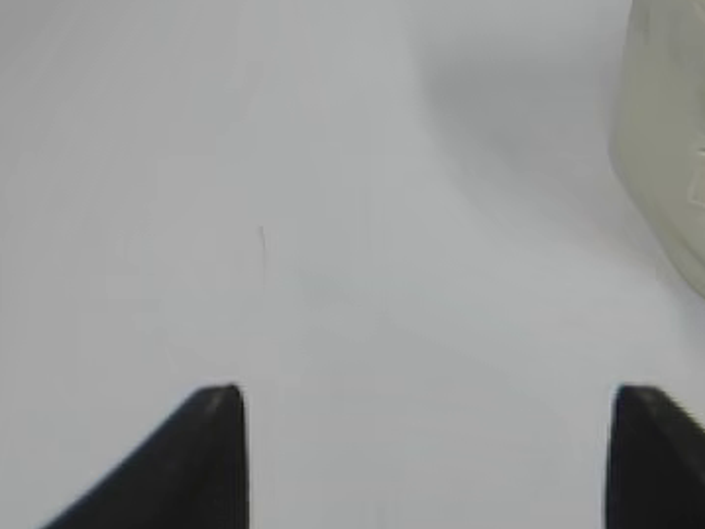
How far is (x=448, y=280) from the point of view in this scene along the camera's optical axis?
0.46 metres

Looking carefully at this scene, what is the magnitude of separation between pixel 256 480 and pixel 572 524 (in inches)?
4.95

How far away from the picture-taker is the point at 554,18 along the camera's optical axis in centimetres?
60.4

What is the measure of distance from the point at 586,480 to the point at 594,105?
0.24 meters

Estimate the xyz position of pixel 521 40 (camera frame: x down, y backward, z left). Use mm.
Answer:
(-140, -590, -105)

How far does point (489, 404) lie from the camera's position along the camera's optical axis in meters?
0.42

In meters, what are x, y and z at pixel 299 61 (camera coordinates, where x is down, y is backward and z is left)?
(-0.123, -0.583, 0.032)

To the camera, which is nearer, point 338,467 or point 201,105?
point 338,467

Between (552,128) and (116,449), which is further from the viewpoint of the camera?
(552,128)

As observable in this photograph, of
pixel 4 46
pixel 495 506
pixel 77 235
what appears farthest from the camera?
pixel 4 46

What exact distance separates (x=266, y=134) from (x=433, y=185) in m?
0.10

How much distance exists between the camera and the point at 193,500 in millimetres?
97

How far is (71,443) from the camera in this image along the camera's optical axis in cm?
41.5

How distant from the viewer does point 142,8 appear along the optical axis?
0.63 meters

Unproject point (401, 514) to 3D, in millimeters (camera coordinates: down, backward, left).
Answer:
(97, -386, -19)

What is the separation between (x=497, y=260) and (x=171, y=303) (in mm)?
157

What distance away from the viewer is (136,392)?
0.43 metres

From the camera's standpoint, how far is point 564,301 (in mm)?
451

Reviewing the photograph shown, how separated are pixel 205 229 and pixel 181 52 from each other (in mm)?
156

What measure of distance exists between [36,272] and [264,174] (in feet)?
0.41

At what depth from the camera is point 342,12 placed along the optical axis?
2.027ft

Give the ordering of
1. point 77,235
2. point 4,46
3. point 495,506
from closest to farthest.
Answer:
1. point 495,506
2. point 77,235
3. point 4,46

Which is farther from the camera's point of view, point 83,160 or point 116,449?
point 83,160
